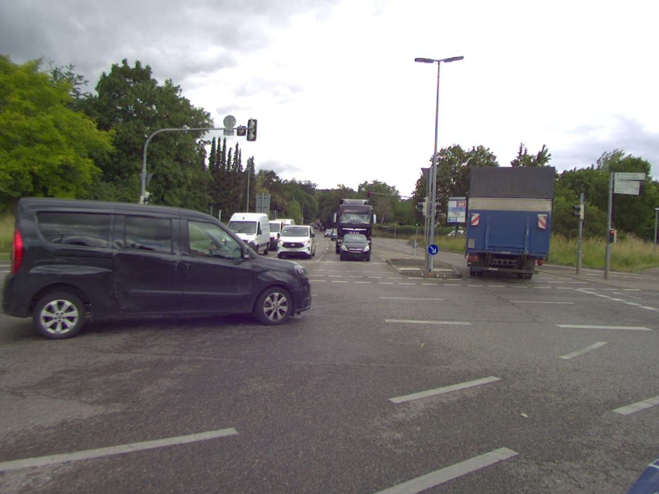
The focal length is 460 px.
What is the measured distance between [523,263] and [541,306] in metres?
5.98

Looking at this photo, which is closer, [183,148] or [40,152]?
[40,152]

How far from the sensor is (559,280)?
16318 millimetres

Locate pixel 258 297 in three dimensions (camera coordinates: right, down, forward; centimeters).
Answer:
(-113, 77, 712)

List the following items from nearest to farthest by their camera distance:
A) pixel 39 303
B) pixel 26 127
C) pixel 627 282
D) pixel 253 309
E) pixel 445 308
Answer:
pixel 39 303 → pixel 253 309 → pixel 445 308 → pixel 627 282 → pixel 26 127

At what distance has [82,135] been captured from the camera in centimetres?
3434

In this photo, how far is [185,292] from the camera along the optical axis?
258 inches

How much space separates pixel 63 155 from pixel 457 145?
40588 mm

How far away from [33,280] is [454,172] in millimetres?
50914

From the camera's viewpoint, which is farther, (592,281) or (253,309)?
(592,281)

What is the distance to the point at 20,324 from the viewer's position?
5590mm

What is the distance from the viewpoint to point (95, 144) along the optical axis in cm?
3611

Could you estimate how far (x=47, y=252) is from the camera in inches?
224

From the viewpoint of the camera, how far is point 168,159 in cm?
4661

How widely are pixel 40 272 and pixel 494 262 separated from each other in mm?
13931

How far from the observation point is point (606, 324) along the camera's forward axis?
829 cm

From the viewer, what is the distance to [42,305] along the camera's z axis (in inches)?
225

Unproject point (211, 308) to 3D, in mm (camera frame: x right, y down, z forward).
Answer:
(-1793, 888, 6804)

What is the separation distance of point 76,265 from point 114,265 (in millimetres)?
482

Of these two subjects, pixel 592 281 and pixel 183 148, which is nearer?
pixel 592 281

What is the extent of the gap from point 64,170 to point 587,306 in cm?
3704

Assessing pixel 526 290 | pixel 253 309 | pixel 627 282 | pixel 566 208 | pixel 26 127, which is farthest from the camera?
pixel 566 208

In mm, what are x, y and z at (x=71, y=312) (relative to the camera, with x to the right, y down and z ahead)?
(-3568, 872, 6091)
